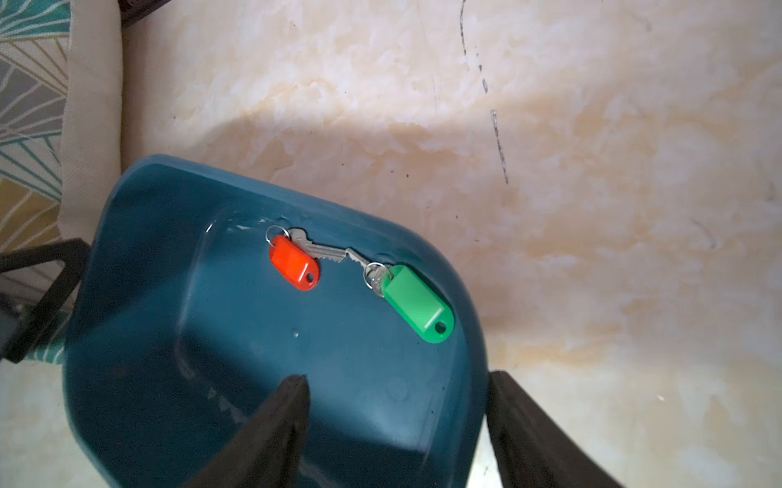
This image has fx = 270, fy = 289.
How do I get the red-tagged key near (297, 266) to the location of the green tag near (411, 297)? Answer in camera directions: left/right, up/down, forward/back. right: 0.075 m, down: 0.013 m and back: 0.030 m
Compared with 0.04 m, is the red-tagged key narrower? yes
